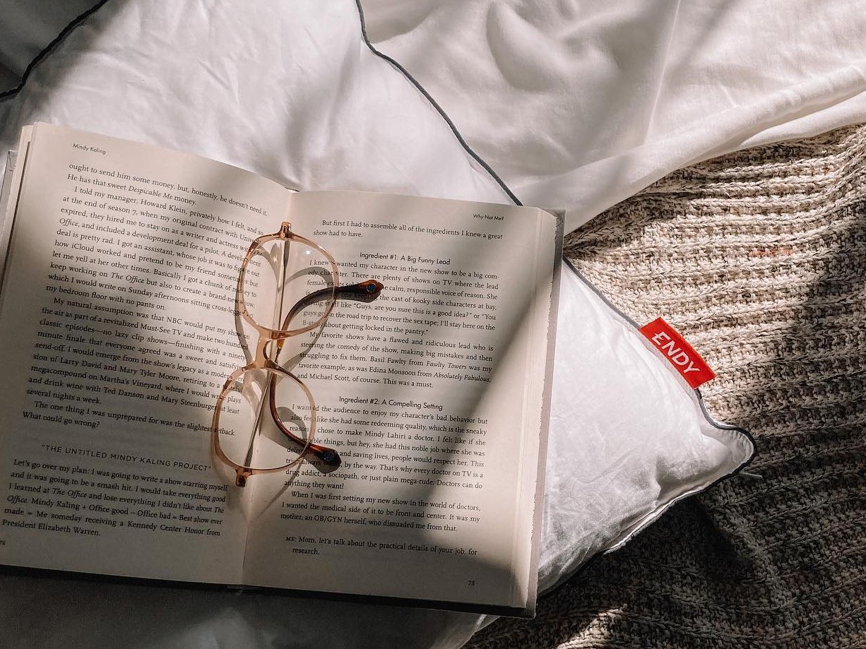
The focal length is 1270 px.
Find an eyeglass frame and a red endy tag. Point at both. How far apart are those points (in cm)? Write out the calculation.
Eyeglass frame: at (279, 341), depth ≈ 65.5 cm
Red endy tag: at (677, 352), depth ≈ 75.6 cm
Gap across the image ≈ 22.1 cm
Depth gap = 75.6 - 65.5 = 10.1 cm
Distance = √(gap across the image² + depth gap²) = √(22.1² + 10.1²) = 24.3 cm
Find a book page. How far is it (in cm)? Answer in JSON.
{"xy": [420, 406], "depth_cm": 65.1}
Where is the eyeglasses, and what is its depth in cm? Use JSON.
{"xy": [263, 371], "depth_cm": 65.0}
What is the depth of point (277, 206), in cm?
66.8
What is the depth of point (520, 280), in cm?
67.3
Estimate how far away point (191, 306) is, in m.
0.633
